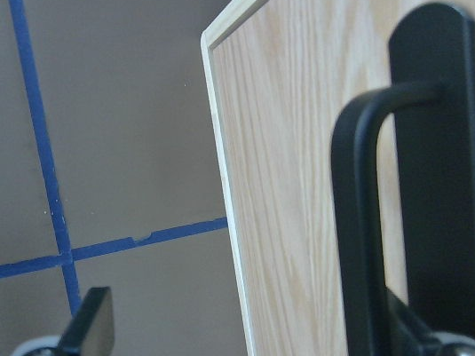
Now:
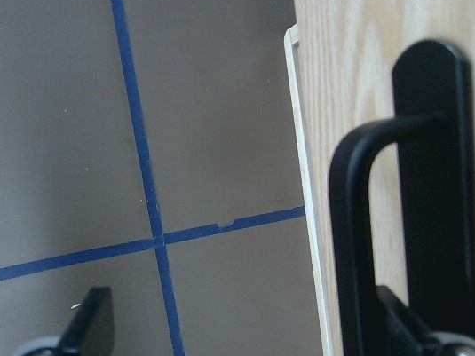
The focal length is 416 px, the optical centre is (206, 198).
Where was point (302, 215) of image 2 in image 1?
[224, 226]
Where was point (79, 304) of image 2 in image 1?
out of view
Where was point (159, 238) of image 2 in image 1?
[66, 254]
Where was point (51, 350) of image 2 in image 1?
on the gripper
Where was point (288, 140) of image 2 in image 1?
[208, 147]
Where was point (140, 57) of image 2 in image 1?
[42, 55]
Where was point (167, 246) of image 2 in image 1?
[75, 262]
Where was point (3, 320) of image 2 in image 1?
out of view
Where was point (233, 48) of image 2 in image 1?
[147, 49]
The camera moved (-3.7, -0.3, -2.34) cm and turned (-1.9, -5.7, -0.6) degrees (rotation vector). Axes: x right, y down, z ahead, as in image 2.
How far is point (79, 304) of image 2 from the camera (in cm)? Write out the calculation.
Match in image 1: out of view, so can't triangulate
Depth by eye ≈ 35.6 cm
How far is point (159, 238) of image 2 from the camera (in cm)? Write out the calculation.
Match in image 1: (66, 254)
Lens distortion: small
Without the rotation = (66, 254) rotated by (1.9, 5.7, 0.6) degrees = (111, 237)
Disparity in x = 111 − 159 = -48 px
Pixels from centre = 111 − 206 = -95 px
Depth = (focal length × move right − pixels from centre × move ahead) ÷ disparity = (416 × (-3.7) − (-95) × (-2.34)) ÷ (-48) = (-1539.2 − 222.3) ÷ (-48) = -1761.5 ÷ (-48) = 36.7 cm
